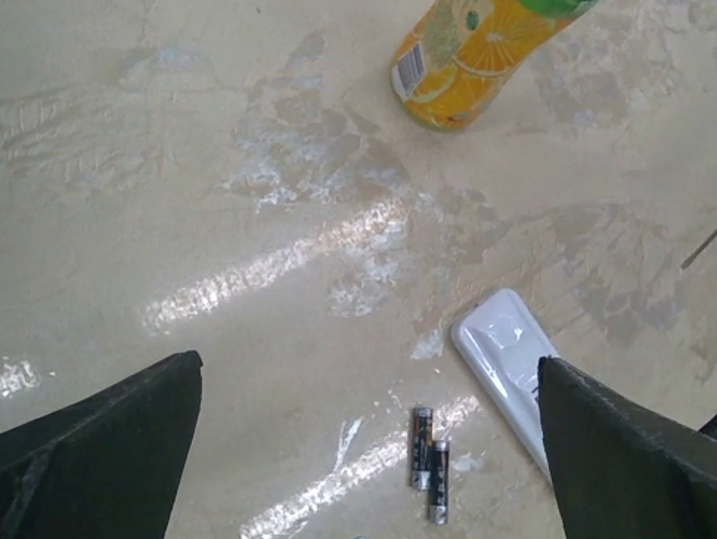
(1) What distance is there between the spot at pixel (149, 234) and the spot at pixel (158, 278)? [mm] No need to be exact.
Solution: 23 mm.
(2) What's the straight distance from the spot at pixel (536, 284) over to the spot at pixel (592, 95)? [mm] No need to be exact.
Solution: 155 mm.
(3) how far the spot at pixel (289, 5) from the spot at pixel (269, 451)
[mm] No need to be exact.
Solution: 255 mm.
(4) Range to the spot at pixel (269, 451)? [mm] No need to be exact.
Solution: 288 mm.
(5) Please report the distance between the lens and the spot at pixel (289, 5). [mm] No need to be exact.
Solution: 347 mm.
